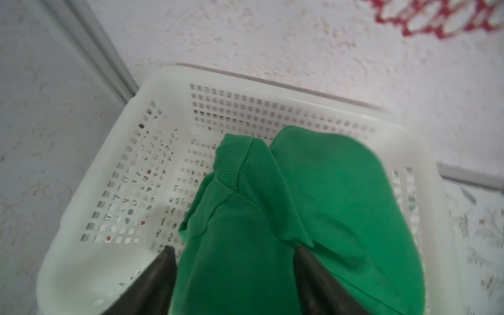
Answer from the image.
### Relative to where the hand is now, is the white basket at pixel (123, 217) left or right?
Looks like left.

### Please estimate how far the white basket lies ahead of the gripper tips along its pointing axis. (Unit: centimetres)
Around 10.2 cm forward.

